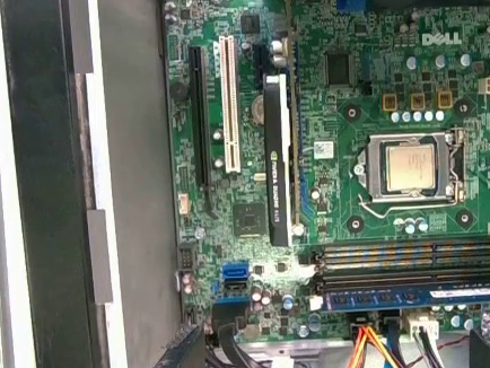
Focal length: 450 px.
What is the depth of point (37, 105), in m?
0.137
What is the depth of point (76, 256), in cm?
14.1
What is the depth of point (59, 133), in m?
0.138
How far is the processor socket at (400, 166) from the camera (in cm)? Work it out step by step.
True size ≈ 7.2 cm
Endpoints: (358, 166), (463, 166)
Size in pixels = 463 − 358 = 105 px
Distance from the camera = focal length × true size / size in pixels = 450 × 7.2 / 105 = 30.9 cm
